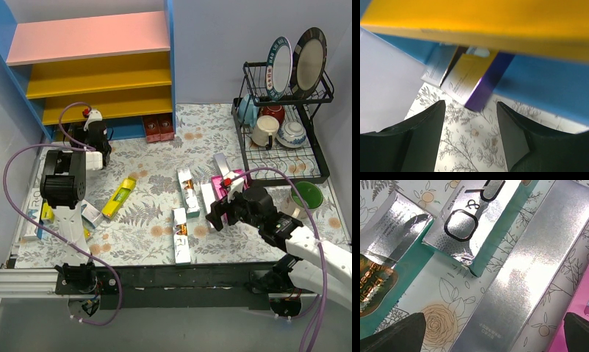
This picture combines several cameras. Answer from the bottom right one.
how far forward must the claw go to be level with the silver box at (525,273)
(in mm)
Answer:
45 mm.
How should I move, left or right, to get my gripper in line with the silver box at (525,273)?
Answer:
Right.
